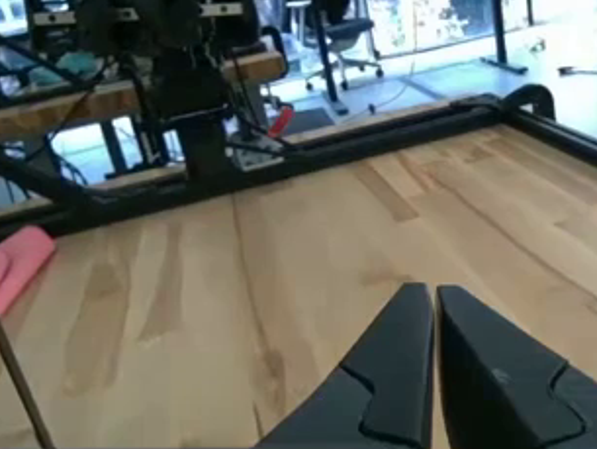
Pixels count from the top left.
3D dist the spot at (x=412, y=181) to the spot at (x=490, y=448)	60.7 cm.
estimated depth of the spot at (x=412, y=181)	66.9 cm.
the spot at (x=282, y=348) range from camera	44.3 cm.
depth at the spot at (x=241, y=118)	76.7 cm.
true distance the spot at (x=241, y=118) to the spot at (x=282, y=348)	39.0 cm.
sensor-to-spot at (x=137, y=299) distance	56.5 cm.
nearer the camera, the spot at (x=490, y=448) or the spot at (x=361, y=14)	The spot at (x=490, y=448).
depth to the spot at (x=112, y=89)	168.9 cm.
